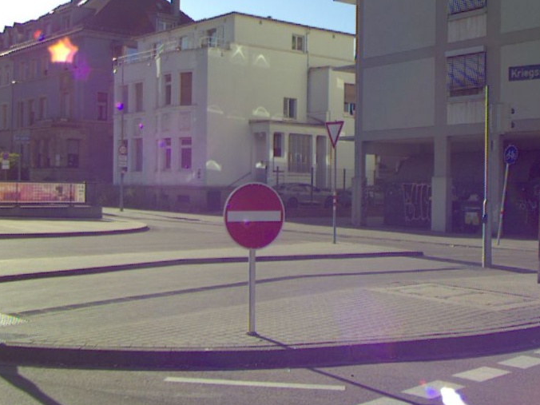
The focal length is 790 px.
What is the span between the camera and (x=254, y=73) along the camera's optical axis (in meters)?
47.3

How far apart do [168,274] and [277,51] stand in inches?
1492

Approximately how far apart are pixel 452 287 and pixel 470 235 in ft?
62.7

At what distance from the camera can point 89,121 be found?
60.3m

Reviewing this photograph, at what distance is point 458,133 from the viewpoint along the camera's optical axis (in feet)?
105

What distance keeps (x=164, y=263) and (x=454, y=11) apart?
20905 millimetres

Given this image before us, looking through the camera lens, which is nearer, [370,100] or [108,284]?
[108,284]

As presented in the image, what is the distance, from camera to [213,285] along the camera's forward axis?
10.6 metres

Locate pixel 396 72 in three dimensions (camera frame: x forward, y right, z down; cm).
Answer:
(3331, 519, -522)

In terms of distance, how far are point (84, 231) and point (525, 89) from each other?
16.0 m

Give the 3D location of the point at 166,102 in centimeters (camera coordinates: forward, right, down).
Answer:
(4725, -627, -580)

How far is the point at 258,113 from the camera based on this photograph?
47577 mm

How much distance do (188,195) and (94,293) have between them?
136ft

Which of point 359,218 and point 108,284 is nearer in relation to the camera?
point 108,284

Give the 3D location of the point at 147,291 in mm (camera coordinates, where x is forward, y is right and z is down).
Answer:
(10083, -1586, 1099)

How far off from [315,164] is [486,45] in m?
19.8

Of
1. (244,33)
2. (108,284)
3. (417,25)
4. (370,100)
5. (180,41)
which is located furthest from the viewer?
(180,41)

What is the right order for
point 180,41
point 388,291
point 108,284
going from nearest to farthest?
point 388,291 < point 108,284 < point 180,41

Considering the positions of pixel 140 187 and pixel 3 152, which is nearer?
pixel 140 187

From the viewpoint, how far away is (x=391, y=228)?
31.3 m

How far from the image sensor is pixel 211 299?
377 inches

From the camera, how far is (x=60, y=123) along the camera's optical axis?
5853cm

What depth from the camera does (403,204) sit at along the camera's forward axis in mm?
35427
